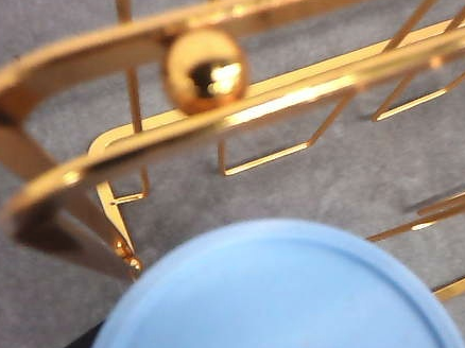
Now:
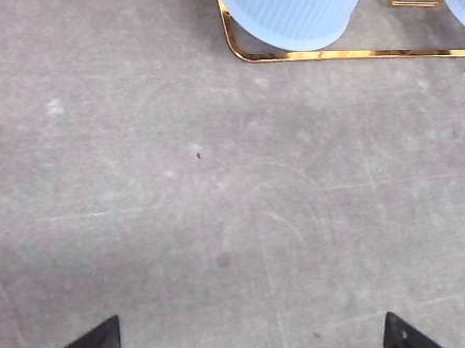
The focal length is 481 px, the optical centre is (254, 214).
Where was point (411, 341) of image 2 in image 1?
on the gripper
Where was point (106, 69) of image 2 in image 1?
out of view
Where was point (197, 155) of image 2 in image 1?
out of view
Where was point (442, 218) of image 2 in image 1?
out of view
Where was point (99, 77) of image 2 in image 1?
out of view
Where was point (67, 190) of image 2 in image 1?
out of view
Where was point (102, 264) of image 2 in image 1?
out of view
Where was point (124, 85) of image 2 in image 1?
out of view
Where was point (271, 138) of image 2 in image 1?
out of view
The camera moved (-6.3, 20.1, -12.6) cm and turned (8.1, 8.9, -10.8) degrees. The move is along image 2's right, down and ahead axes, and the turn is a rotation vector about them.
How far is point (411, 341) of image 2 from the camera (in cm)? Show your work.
Match in image 1: it moves with the camera, so can't triangulate
Depth ≈ 11.0 cm
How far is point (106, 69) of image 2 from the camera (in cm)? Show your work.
Match in image 1: out of view, so can't triangulate
Depth ≈ 28.0 cm
